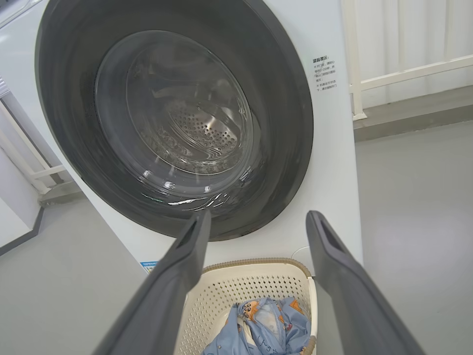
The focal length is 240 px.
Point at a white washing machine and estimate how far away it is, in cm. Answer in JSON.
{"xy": [188, 90], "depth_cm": 43.0}
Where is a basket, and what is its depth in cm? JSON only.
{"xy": [236, 281], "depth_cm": 57.0}
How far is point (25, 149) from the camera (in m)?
1.501
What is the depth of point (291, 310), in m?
0.497
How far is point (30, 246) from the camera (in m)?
1.221
